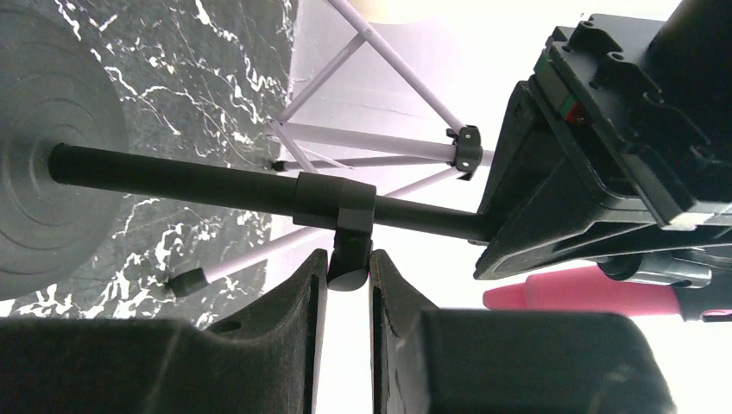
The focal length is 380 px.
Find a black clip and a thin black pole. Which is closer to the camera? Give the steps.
Black clip: pixel (466, 140), depth ≈ 41.1 cm
Thin black pole: pixel (85, 167), depth ≈ 14.2 cm
Compare the depths: 14.2 < 41.1
Closer to the camera: thin black pole
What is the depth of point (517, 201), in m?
0.156
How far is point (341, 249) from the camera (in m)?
0.139
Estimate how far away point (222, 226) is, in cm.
40.9
